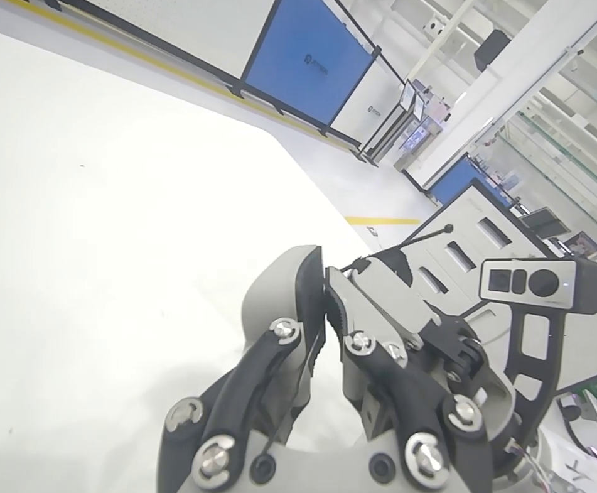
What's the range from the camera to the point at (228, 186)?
41.8 cm
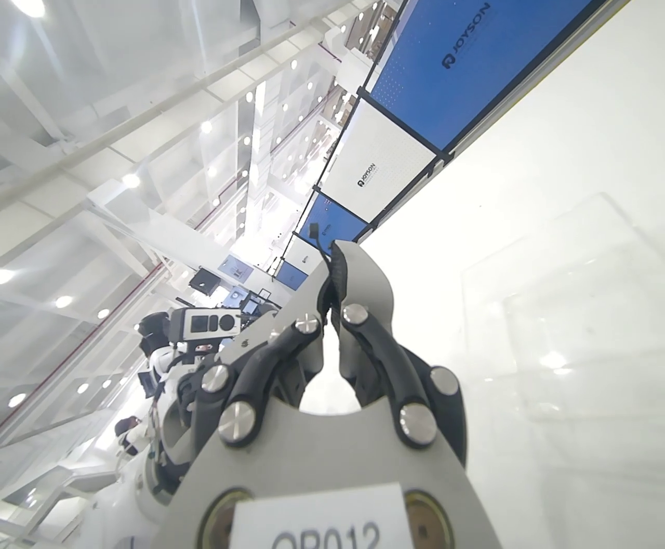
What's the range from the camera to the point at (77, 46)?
348.4 cm
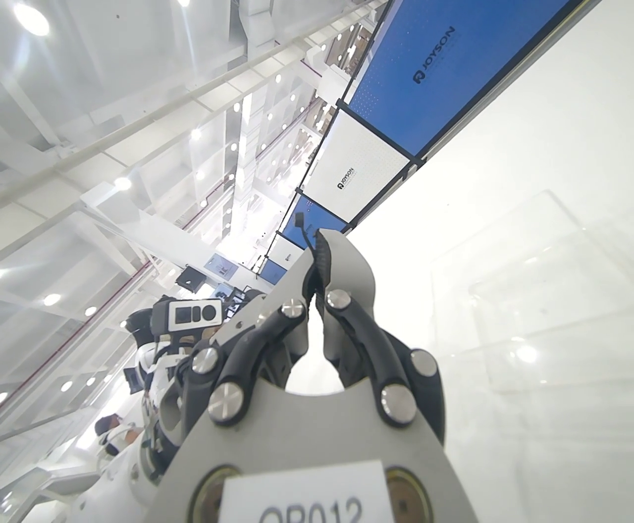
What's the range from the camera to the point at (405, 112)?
203.5 cm
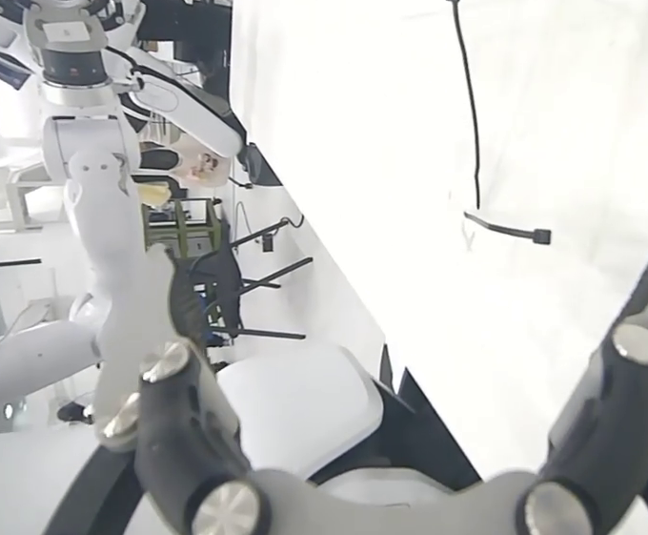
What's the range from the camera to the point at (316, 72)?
39.2 cm
